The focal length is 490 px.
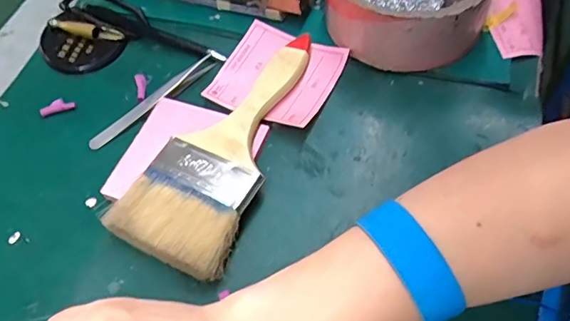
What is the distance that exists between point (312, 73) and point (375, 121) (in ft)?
0.200

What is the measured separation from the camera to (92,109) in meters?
0.365

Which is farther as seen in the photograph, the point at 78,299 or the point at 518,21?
the point at 518,21

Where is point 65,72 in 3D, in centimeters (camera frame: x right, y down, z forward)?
(-17.5, -7.0, 38.7)

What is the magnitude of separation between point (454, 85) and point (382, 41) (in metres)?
0.063

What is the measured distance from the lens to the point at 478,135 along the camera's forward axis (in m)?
0.330

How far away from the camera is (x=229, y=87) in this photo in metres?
0.364

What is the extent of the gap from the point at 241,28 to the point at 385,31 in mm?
120

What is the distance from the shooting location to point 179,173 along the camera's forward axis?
0.303 metres

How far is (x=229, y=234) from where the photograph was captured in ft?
0.934

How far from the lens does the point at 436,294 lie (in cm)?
19.0

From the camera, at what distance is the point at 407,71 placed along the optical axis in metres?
0.361

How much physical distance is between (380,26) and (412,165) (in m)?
0.099

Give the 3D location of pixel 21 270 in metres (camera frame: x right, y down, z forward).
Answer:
(-0.163, 0.068, 0.301)

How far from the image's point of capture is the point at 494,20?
38.0 centimetres

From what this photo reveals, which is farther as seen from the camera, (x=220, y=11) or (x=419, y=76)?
(x=220, y=11)

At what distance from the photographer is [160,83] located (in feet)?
1.236

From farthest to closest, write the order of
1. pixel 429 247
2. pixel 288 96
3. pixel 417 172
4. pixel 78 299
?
pixel 288 96
pixel 417 172
pixel 78 299
pixel 429 247

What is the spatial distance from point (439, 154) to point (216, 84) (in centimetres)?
16.9

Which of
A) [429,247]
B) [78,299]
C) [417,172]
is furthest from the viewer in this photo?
[417,172]

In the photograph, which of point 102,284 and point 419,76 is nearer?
point 102,284

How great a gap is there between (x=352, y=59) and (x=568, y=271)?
21.8cm

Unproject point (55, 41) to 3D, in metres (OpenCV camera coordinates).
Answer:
(-0.187, -0.096, 0.395)
